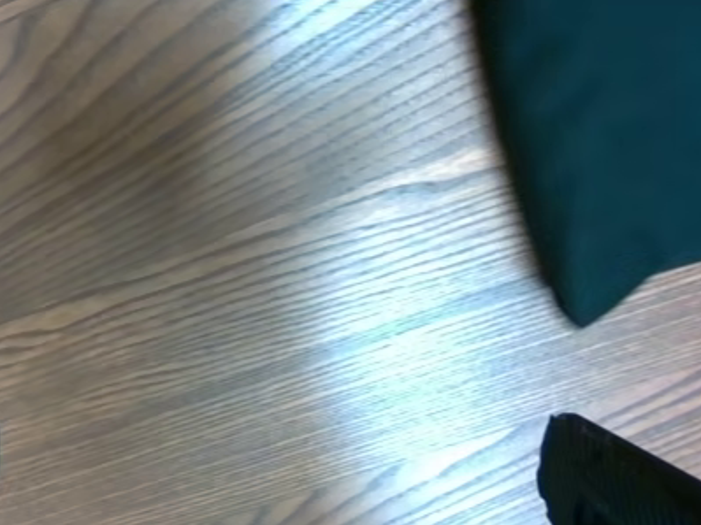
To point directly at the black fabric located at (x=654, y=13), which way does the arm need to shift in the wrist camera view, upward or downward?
Up, as the camera sees it.
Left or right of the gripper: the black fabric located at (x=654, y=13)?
From what I can see, right.
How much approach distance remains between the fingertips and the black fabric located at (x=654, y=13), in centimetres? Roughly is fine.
18 cm.
